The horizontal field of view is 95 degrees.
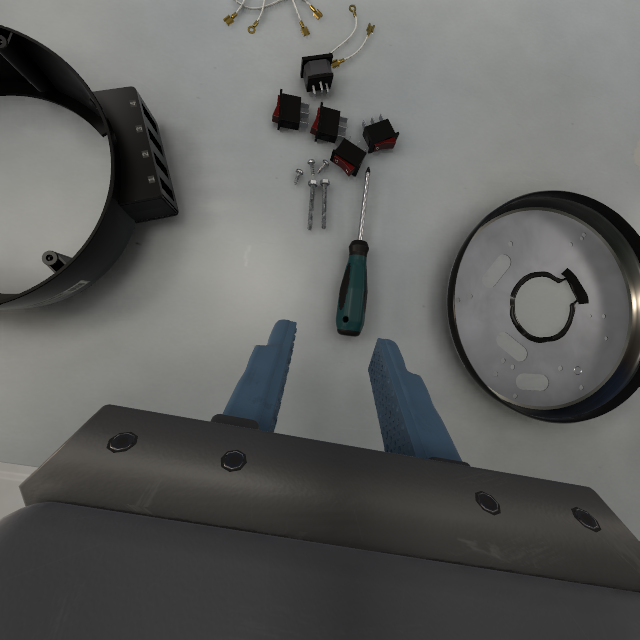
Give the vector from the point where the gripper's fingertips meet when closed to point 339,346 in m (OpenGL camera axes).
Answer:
(0.013, -0.013, -0.142)

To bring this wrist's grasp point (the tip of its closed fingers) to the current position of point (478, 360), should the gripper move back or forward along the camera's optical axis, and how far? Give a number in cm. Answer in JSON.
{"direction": "forward", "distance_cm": 15.7}

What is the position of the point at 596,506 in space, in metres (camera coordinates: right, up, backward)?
(0.059, -0.040, -0.062)

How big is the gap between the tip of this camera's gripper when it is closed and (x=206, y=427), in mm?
97

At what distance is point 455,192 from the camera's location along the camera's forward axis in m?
0.32

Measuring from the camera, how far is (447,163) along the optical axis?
31.6 cm

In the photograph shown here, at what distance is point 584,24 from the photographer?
0.34 metres

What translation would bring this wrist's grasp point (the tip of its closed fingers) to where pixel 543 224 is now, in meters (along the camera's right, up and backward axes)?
(0.242, 0.120, -0.172)

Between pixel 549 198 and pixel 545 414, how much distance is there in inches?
9.05

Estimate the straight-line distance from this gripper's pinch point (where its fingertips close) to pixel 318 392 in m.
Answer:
0.15

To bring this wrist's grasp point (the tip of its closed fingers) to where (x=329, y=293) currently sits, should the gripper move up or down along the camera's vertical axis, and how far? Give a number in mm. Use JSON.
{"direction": "up", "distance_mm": 41}

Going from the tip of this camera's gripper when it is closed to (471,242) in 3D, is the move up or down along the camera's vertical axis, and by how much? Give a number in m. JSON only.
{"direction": "up", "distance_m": 0.097}

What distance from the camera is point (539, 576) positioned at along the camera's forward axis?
0.05 m

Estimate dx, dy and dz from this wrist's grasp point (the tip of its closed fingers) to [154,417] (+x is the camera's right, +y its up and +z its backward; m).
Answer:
(-0.041, -0.007, 0.091)

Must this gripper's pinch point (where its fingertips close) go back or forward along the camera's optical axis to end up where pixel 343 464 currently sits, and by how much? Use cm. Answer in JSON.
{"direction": "back", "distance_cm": 9.3}

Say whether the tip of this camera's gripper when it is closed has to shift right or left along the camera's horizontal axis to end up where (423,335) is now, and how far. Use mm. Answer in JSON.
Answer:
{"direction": "right", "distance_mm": 101}

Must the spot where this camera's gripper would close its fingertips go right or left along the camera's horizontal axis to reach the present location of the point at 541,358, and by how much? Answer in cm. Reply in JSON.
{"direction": "right", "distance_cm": 23.4}

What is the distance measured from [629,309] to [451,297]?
228mm

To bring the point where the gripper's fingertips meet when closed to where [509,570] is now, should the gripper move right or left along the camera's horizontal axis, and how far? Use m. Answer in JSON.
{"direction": "right", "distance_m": 0.025}

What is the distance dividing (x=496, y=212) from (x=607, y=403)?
9.11 inches
